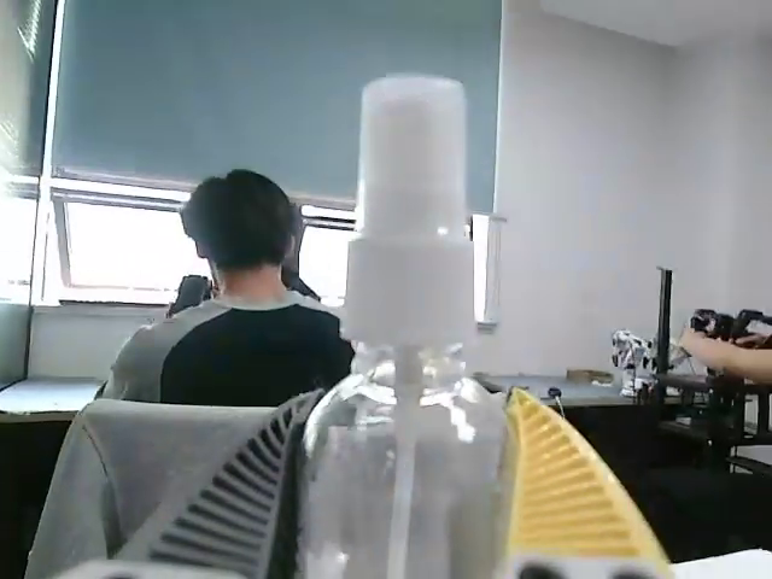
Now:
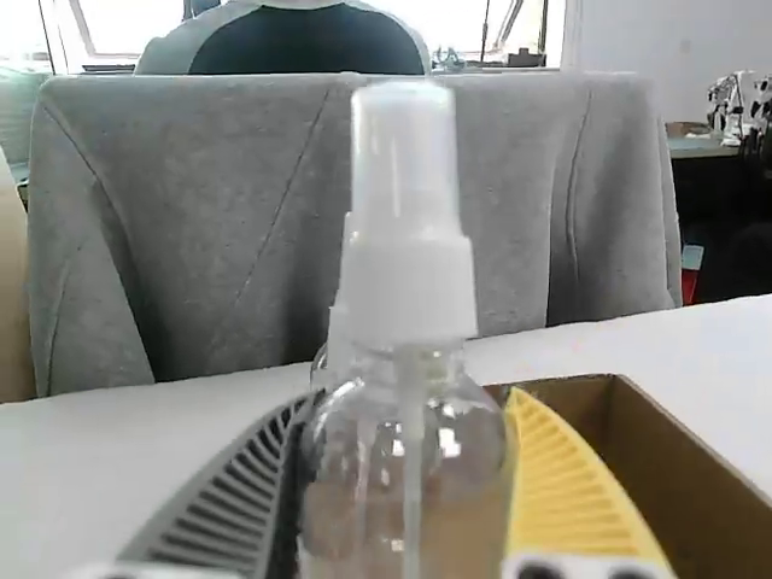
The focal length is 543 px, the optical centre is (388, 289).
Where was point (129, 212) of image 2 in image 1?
[129, 508]
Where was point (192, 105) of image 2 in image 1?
[194, 430]
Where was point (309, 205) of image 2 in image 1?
hidden
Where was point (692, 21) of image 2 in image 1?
[590, 285]
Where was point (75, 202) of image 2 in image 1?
[89, 500]
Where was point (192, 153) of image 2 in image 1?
[187, 464]
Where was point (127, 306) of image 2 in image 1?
out of view
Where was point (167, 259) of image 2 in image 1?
hidden
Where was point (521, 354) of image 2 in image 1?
out of view
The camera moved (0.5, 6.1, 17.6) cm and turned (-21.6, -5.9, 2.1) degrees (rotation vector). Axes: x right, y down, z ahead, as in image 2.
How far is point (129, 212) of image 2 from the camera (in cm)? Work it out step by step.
In image 1: (129, 508)
Lens distortion: small
Corrected for the turn = (129, 508) rotated by (21.6, 5.9, -2.1) degrees = (215, 295)
Shift in x = 215 − 129 = 86 px
Pixels from centre = 215 − 388 = -173 px
Depth = (focal length × move right − pixels from centre × move ahead) ÷ shift = (543 × 0.5 − (-173) × 17.6) ÷ 86 = (271.5 − (-3044.8)) ÷ 86 = 3316.3 ÷ 86 = 38.6 cm
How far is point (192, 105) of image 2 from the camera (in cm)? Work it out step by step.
In image 1: (194, 430)
Lens distortion: small
Corrected for the turn = (194, 430) rotated by (21.6, 5.9, -2.1) degrees = (261, 226)
Shift in y = 226 − 105 = 121 px
Pixels from centre = 226 − 289 = -63 px
Depth = (focal length × move down − pixels from centre × move ahead) ÷ shift = (543 × 6.1 − (-63) × 17.6) ÷ 121 = (3312.3 − (-1108.8)) ÷ 121 = 4421.1 ÷ 121 = 36.5 cm
